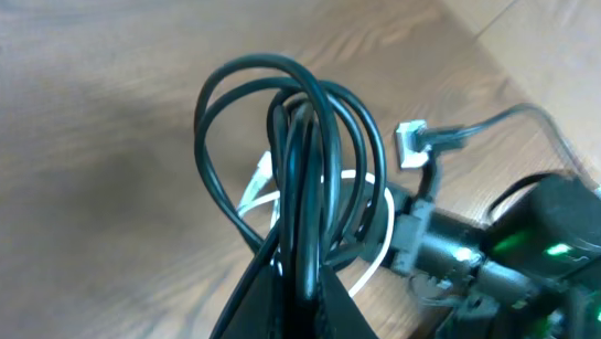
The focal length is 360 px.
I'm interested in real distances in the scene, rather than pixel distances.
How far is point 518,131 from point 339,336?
30.84 inches

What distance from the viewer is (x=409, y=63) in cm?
67.6

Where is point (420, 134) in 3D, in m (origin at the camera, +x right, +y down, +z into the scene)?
(0.103, -0.030, 0.307)

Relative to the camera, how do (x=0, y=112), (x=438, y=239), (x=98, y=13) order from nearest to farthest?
1. (x=438, y=239)
2. (x=0, y=112)
3. (x=98, y=13)

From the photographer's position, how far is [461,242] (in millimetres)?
281

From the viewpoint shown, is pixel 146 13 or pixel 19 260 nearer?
pixel 19 260

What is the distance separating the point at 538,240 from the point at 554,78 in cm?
65.3

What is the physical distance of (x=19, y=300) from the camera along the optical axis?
32.1 centimetres

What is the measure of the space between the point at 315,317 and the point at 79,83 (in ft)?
1.51

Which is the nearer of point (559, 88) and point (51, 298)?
point (51, 298)

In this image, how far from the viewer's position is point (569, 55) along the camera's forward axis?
68.9 centimetres

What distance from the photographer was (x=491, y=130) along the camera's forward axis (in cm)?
67.9

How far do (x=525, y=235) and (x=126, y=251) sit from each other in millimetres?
358

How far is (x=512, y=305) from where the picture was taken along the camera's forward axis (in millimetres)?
284

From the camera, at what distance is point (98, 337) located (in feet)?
1.09

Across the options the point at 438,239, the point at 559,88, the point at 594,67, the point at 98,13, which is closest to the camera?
the point at 438,239

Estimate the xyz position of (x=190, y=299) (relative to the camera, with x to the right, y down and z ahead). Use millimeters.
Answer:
(-115, 135, 374)

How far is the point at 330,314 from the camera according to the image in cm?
7.0

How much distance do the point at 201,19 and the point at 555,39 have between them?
672 millimetres

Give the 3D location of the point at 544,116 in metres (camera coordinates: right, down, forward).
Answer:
(0.526, -0.115, 0.769)

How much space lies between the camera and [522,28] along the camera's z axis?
0.73m

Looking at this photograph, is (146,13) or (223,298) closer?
(223,298)

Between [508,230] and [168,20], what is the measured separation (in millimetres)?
501
